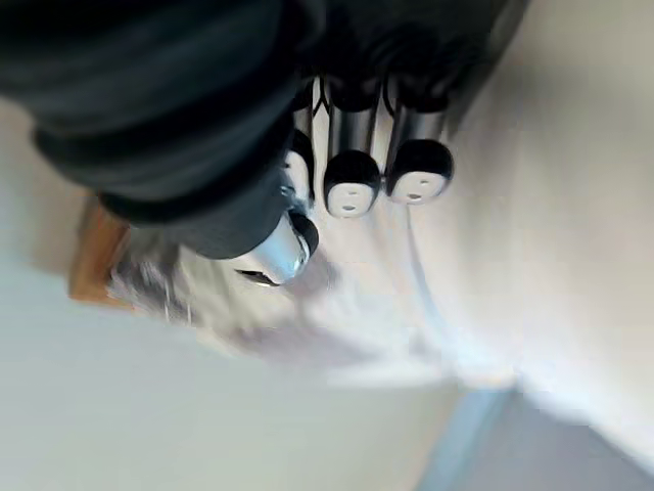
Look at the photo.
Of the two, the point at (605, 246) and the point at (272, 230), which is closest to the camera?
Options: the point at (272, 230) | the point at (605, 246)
the point at (272, 230)
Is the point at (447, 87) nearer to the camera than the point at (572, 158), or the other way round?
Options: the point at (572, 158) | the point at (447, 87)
the point at (447, 87)
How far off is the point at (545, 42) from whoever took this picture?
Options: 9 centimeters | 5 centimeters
9 centimeters
